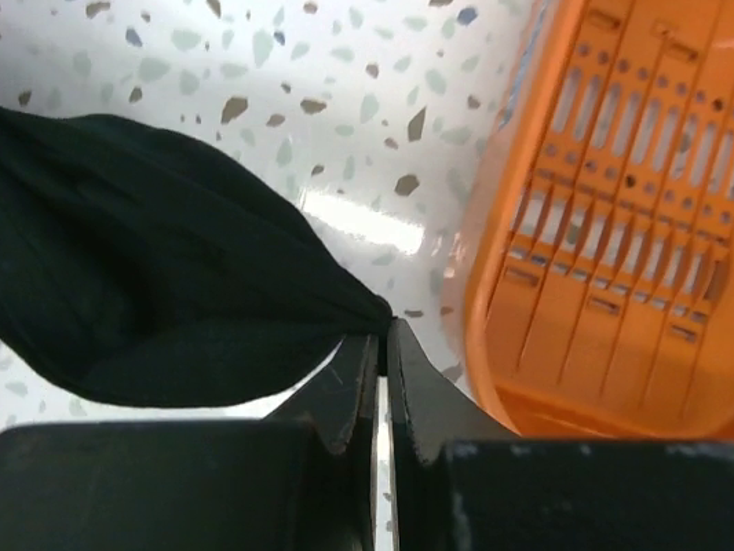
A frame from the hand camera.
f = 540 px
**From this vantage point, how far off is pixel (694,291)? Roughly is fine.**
0.39 m

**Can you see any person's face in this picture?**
No, no face is visible.

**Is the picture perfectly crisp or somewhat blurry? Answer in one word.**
Blurry

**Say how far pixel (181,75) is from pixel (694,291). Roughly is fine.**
0.41 m

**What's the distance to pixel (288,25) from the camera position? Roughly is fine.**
0.40 m

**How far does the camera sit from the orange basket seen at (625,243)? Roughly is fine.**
0.38 m

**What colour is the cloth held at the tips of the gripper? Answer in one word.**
Black

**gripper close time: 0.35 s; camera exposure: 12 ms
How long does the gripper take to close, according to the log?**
0.35 s

